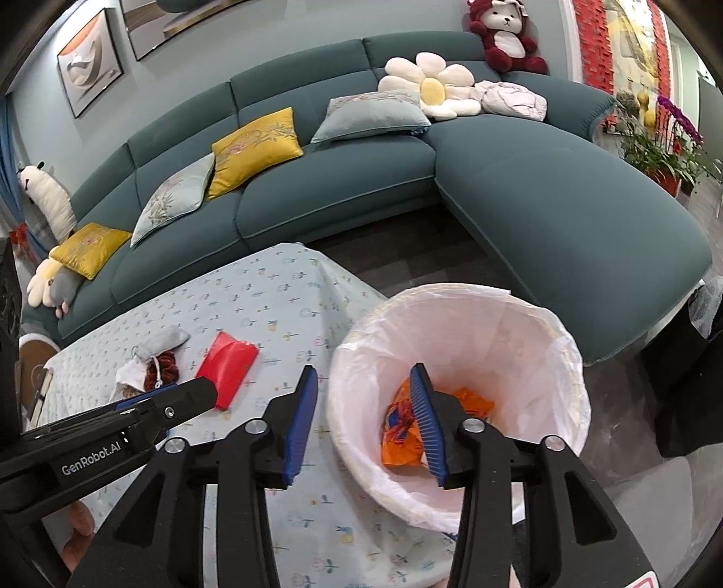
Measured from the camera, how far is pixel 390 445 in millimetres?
358

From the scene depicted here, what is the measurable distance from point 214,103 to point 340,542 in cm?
165.9

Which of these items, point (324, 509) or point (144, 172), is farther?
point (144, 172)

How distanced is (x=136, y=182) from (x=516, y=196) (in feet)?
5.816

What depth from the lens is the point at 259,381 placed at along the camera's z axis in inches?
12.20

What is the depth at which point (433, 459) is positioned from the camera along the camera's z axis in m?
0.078

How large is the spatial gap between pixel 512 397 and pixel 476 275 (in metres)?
0.669

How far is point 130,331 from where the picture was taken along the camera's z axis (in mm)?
457

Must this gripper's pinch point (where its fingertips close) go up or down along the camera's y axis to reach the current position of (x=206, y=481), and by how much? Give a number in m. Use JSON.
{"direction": "down", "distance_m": 0.019}

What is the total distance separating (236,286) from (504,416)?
47.1cm

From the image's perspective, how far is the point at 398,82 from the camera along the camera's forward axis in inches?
38.81

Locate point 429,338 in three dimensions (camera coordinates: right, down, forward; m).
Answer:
(0.086, 0.044, 0.356)

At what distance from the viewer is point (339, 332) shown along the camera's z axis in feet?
1.285

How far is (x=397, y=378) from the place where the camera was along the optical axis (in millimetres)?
389

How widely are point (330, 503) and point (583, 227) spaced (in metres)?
0.594

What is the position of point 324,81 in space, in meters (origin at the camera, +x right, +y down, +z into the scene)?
(-0.191, -1.093, 1.048)

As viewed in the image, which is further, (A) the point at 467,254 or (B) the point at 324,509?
(A) the point at 467,254

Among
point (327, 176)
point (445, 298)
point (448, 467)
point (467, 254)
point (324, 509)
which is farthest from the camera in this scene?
point (467, 254)

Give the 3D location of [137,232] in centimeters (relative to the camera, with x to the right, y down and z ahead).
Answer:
(-96.7, -30.8, 88.1)

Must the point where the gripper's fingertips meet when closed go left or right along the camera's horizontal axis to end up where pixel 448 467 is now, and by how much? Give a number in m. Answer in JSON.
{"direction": "right", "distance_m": 0.023}

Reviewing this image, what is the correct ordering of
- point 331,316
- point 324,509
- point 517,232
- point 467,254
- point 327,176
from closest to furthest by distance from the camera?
point 324,509 < point 331,316 < point 517,232 < point 327,176 < point 467,254

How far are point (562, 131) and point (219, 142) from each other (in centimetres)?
150.5

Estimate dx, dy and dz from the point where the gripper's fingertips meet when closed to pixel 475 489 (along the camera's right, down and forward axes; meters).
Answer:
(0.027, 0.010, -0.074)

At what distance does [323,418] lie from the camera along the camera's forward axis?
10.40 inches

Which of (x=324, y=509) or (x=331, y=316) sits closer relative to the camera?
(x=324, y=509)

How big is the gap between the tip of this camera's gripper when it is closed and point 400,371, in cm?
26.3

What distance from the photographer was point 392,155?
2.666 feet
